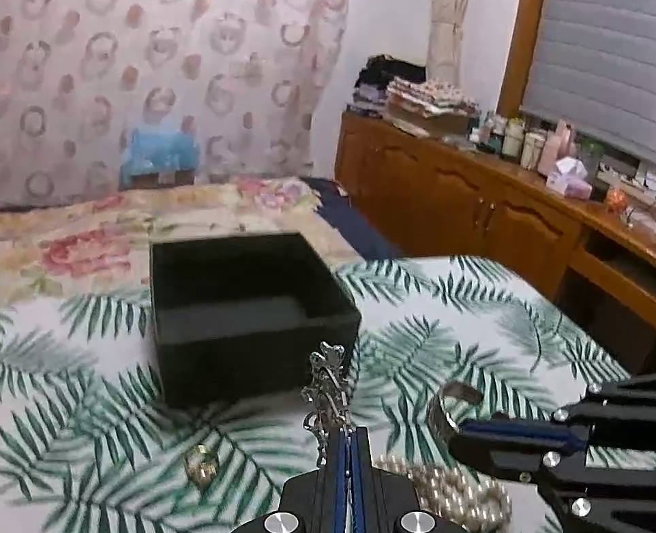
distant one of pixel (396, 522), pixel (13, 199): pixel (13, 199)
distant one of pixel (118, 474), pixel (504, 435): pixel (118, 474)
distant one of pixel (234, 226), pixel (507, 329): pixel (234, 226)
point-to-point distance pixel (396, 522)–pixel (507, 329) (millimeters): 346
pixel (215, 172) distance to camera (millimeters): 2106
